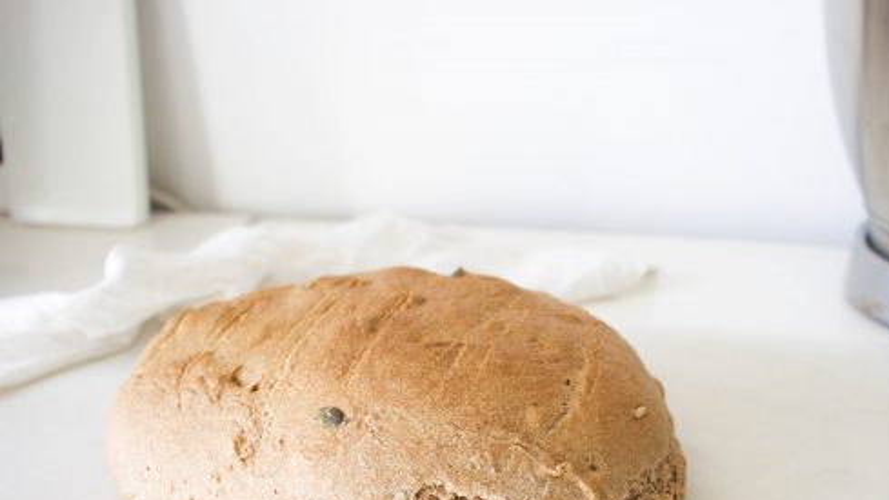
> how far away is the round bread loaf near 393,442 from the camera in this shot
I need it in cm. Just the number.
58.8
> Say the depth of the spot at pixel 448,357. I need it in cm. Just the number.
62.1
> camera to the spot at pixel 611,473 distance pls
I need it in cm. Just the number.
60.2
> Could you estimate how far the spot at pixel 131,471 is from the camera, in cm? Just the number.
62.8
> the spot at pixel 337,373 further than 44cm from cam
yes
